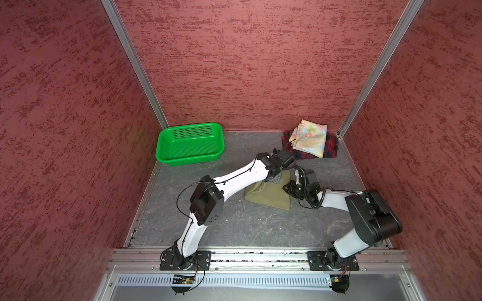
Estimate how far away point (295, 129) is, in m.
1.179
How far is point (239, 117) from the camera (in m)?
1.178
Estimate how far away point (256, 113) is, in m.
1.153
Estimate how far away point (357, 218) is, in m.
0.496
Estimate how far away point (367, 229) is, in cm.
46.9
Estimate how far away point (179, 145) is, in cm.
115.9
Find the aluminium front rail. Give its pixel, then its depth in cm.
(387, 260), 76.9 cm
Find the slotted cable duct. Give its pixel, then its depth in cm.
(323, 280), 71.8 cm
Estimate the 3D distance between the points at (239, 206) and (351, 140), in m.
0.843
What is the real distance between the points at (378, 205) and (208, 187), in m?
0.475
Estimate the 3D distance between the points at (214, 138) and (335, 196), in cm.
80.1
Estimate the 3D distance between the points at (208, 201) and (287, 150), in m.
0.347
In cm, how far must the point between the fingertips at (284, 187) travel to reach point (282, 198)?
8.1
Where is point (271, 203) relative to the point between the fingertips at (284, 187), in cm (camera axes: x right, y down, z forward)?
-7.9, 6.1, -6.9
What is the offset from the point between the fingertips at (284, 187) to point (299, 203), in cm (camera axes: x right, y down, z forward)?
4.3, 4.4, -12.5
